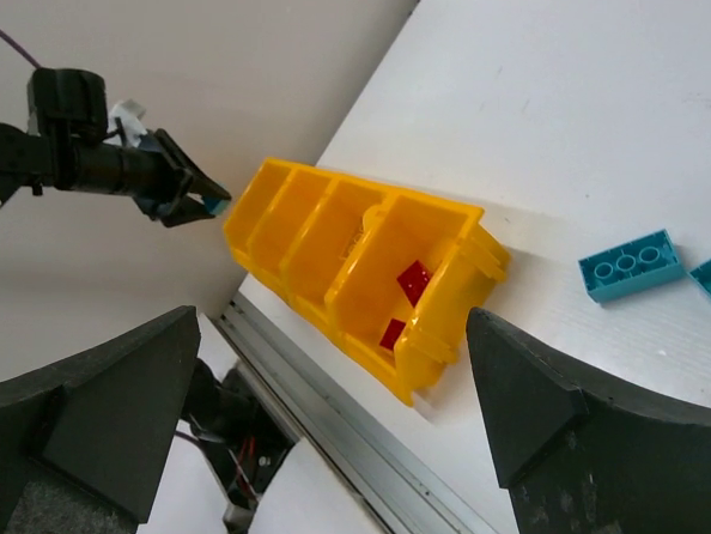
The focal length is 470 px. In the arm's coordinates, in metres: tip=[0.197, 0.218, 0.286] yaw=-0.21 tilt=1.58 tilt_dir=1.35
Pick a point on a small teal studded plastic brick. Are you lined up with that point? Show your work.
Small teal studded plastic brick: pixel (645, 262)
Going straight down, the gripper lands at: (632, 493)
Offset right in the picture ≈ 0.070 m
Offset up in the picture ≈ 0.137 m
Picture right, in the arm's axes = (cos(yaw), sin(yaw)) = (cos(-0.21), sin(-0.21)) = (0.978, -0.208)
Picture up, in the arm's axes = (-sin(yaw), cos(yaw)) = (0.208, 0.978)
Move = offset right * picture right + offset up * picture up = 0.070 * (0.978, -0.208) + 0.137 * (0.208, 0.978) = (0.097, 0.119) m
New position = tip + move = (0.197, 0.218) + (0.097, 0.119) = (0.294, 0.337) m
Distance to move = sqrt(0.097^2 + 0.119^2) = 0.154 m
Lined up (within 0.02 m)? 0.154 >= 0.02, so no
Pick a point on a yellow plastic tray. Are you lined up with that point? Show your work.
Yellow plastic tray: pixel (329, 238)
Going straight down, the gripper lands at: (632, 493)
Offset right in the picture ≈ -0.224 m
Offset up in the picture ≈ 0.326 m
Picture right, in the arm's axes = (cos(yaw), sin(yaw)) = (cos(-0.21), sin(-0.21)) = (0.978, -0.208)
Picture up, in the arm's axes = (-sin(yaw), cos(yaw)) = (0.208, 0.978)
Move = offset right * picture right + offset up * picture up = -0.224 * (0.978, -0.208) + 0.326 * (0.208, 0.978) = (-0.151, 0.365) m
New position = tip + move = (0.197, 0.218) + (-0.151, 0.365) = (0.046, 0.583) m
Distance to move = sqrt((-0.151)^2 + 0.365^2) = 0.395 m
Lined up (within 0.02 m)? 0.395 >= 0.02, so no
